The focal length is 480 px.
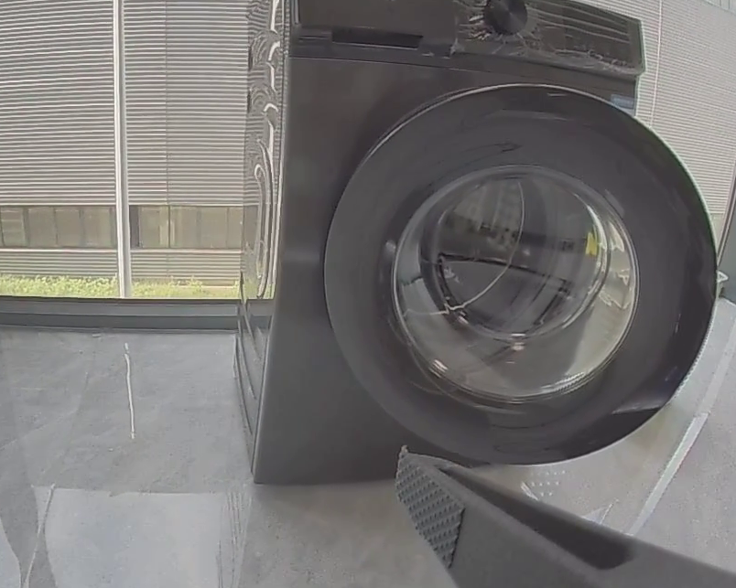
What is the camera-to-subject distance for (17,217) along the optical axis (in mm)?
1010

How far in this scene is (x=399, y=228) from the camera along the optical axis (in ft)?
2.18

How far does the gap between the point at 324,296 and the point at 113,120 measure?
0.77 metres

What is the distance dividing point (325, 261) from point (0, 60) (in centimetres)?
98.8

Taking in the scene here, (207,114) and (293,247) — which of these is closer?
(293,247)

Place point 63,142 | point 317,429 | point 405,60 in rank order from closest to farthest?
point 405,60 < point 317,429 < point 63,142

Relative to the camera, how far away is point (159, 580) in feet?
1.99

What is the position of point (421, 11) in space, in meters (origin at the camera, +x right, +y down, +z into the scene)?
(0.088, -0.339, 0.553)

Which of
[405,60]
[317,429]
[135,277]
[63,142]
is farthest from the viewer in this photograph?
[135,277]

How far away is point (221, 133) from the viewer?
1.12 metres

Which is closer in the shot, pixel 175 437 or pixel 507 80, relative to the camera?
pixel 507 80

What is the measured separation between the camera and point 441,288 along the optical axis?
755 mm

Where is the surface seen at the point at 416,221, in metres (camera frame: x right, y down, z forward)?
(0.067, -0.097, 0.674)

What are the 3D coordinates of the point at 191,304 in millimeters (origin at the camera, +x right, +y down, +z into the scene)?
(-483, 35, 1281)

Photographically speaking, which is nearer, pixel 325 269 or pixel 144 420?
pixel 325 269

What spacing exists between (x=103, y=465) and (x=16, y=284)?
2.265 ft

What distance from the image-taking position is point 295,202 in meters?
0.60

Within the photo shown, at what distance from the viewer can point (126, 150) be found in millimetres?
1051

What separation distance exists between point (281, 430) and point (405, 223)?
37.4 cm

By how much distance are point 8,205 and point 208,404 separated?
757mm

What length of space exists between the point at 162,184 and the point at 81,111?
0.945 ft

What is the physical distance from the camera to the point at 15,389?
85.5 cm

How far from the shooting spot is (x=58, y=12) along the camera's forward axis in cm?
84.1
